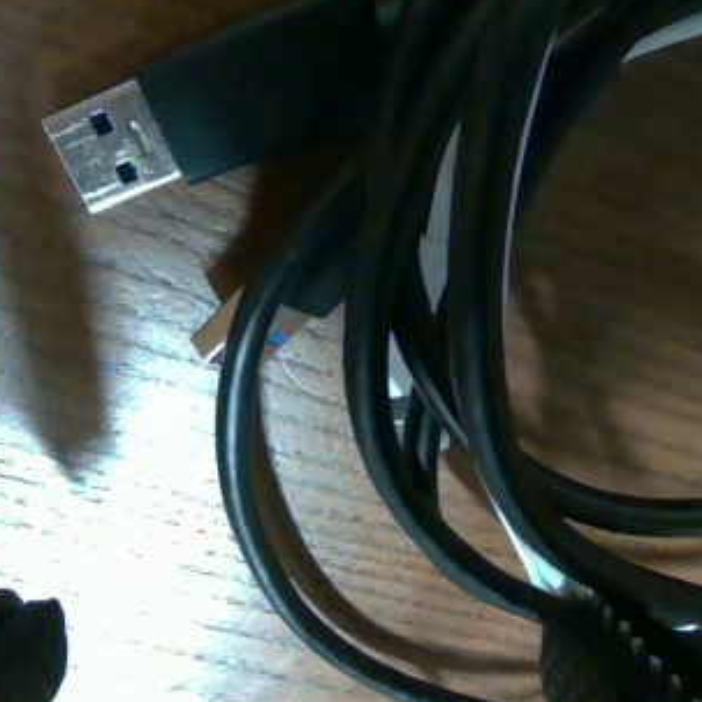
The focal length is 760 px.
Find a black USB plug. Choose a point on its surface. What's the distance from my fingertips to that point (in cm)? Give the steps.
Where the fingertips would meet: pixel (300, 635), depth ≈ 9.5 cm
Black USB plug: pixel (186, 121), depth ≈ 8.8 cm
Forward = object depth - fingertip depth = 8.8 - 9.5 = -0.7 cm
Right of the fingertips ≈ -1.3 cm
Down from the fingertips ≈ -6.3 cm
Distance = sqrt(forward^2 + right^2 + down^2) = sqrt((-0.7)^2 + (-1.3)^2 + (-6.3)^2) = 6.5 cm
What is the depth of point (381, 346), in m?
0.09
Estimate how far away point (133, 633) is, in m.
0.13
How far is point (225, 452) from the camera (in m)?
0.11
